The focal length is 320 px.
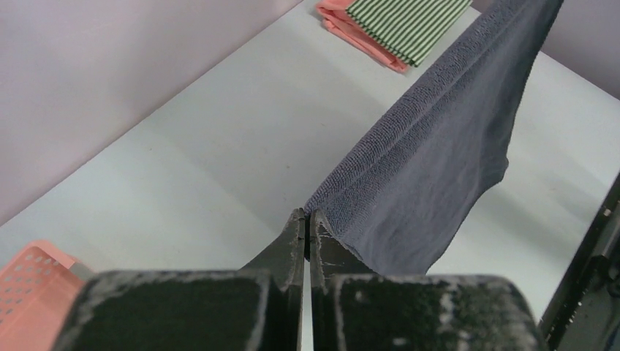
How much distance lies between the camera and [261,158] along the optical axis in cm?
54.1

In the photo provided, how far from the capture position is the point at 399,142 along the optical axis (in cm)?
16.1

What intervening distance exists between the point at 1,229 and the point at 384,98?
0.663 m

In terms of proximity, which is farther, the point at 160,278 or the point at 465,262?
the point at 465,262

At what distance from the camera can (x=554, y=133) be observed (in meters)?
0.604

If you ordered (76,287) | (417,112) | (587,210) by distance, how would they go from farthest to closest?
(587,210) > (76,287) > (417,112)

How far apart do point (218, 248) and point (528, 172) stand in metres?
0.557

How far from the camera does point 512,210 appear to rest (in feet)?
1.770

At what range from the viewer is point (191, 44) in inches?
20.78

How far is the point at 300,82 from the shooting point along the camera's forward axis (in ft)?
1.984

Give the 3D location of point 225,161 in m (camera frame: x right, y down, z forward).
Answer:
(-0.147, -0.025, 0.535)

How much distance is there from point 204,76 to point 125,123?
16.3 cm

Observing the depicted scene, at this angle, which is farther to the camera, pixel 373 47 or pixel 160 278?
pixel 373 47

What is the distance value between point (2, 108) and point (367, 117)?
518mm

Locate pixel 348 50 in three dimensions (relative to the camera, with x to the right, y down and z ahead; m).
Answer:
(0.074, -0.257, 0.642)

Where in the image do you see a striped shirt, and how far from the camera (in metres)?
[409, 20], 0.610 metres

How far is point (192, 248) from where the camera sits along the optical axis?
0.479 meters

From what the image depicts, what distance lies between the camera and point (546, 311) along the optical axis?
48.5cm
